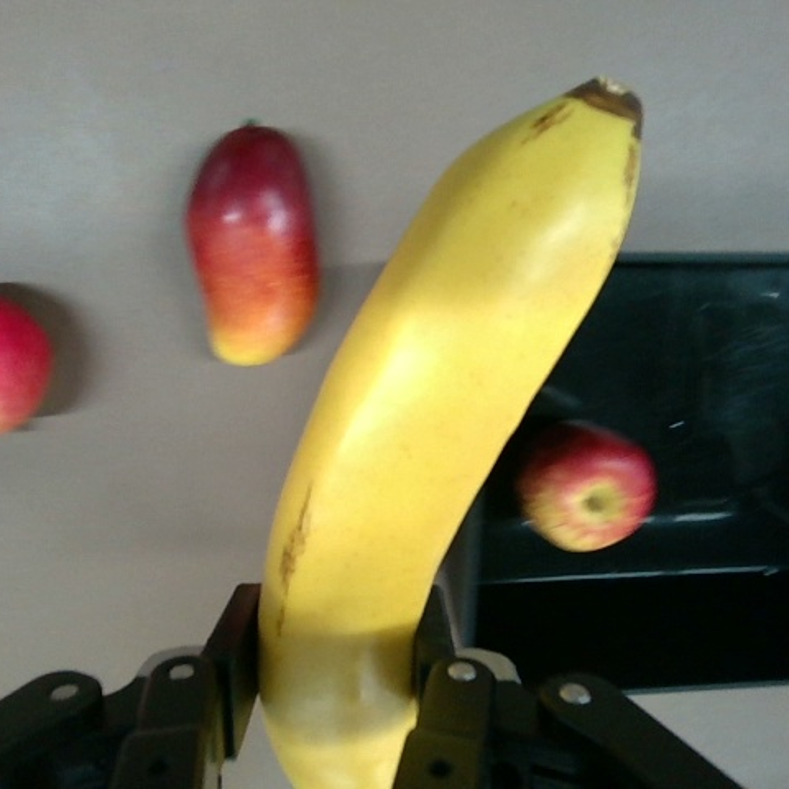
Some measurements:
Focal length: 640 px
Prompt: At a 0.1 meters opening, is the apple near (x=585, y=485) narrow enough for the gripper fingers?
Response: yep

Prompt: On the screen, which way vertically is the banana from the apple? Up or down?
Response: up

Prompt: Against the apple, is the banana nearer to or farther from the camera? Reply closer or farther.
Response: closer

